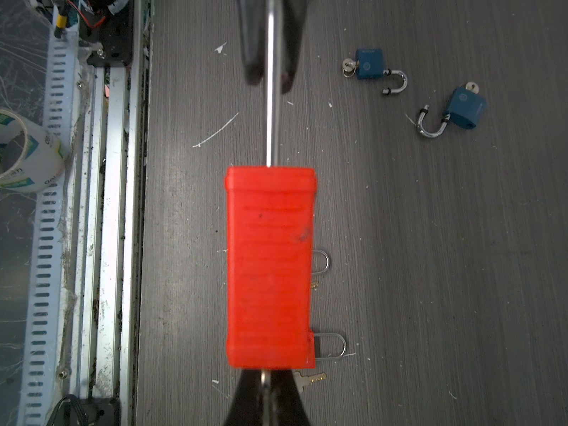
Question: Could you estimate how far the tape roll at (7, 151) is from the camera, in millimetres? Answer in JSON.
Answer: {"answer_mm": 294}

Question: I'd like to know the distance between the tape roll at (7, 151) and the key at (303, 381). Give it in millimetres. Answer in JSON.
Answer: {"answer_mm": 481}

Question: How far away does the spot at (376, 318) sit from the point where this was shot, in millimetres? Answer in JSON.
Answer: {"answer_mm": 318}

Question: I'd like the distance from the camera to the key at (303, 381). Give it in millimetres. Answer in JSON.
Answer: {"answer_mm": 299}

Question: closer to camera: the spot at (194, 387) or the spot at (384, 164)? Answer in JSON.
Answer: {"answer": "spot at (194, 387)"}

